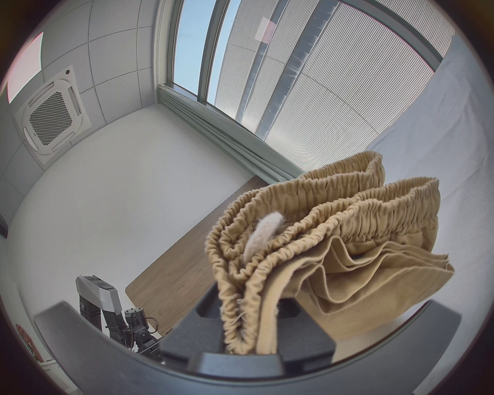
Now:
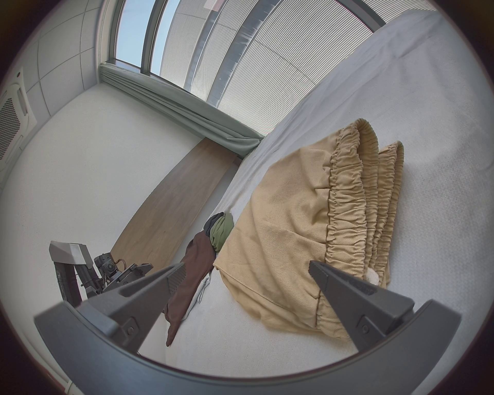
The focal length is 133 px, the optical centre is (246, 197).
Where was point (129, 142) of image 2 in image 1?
[178, 168]
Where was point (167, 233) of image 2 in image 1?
[202, 271]
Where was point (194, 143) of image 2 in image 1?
[243, 178]
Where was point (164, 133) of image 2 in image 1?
[213, 164]
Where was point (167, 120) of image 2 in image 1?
[218, 151]
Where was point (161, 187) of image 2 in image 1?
[204, 222]
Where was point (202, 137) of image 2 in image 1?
[251, 172]
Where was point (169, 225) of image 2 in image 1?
[206, 263]
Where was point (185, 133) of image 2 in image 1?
[234, 166]
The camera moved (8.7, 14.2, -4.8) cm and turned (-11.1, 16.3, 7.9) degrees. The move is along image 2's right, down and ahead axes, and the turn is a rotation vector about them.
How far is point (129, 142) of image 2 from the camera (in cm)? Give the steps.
Match in image 1: (178, 168)
Lens distortion: too large to triangulate
Estimated depth ≈ 91.8 cm
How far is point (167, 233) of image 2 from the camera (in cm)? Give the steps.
Match in image 1: (202, 271)
Lens distortion: too large to triangulate
Estimated depth ≈ 81.3 cm
